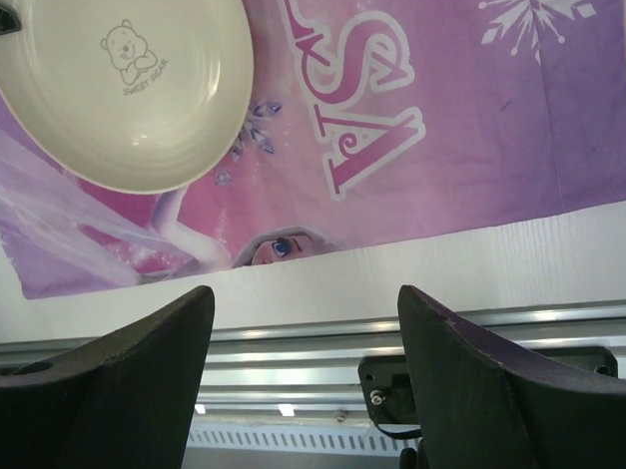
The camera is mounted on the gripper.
The actual distance between the shiny metal rail at column 394, row 343 and point column 612, row 177 is close to 20.4 cm.
Between the shiny metal rail at column 394, row 343 and point column 572, row 51, the greater distance from the camera belongs to the shiny metal rail at column 394, row 343.
Point column 510, row 280 lies at roughly 29.6 cm from the camera.
